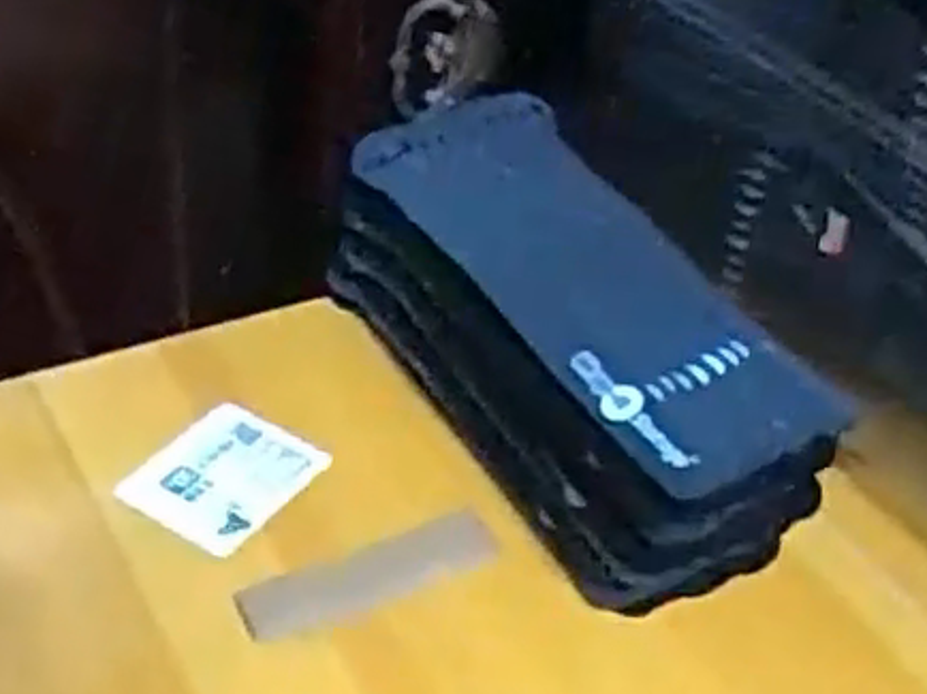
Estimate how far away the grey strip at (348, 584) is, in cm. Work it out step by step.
Endpoints: (242, 622), (489, 531)
Real size ≈ 8.6 cm
Size in the image = √((489 - 242)² + (622 - 531)²) = 263 px
Focal length ≈ 1380 px
Depth = focal length × real size / size in the image = 1380 × 8.6 / 263 = 45.1 cm
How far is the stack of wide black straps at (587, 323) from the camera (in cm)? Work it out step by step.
Endpoints: (356, 147), (774, 558)
Real size ≈ 21.3 cm
Size in the image = √((774 - 356)² + (558 - 147)²) = 586 px
Depth = focal length × real size / size in the image = 1380 × 21.3 / 586 = 50.2 cm
